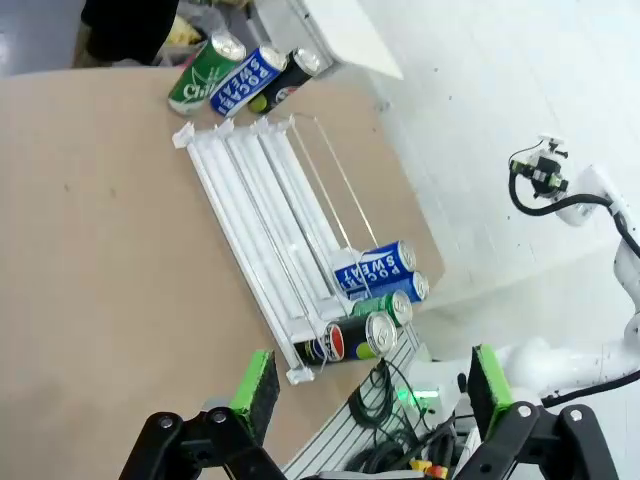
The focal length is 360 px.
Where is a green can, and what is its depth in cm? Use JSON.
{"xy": [396, 304], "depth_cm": 47.7}
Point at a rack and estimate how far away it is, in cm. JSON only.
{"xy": [283, 242], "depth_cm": 54.6}
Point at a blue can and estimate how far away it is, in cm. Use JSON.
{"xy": [265, 64], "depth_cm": 46.0}
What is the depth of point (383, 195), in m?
0.864
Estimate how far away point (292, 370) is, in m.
0.485
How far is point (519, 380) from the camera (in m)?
0.697
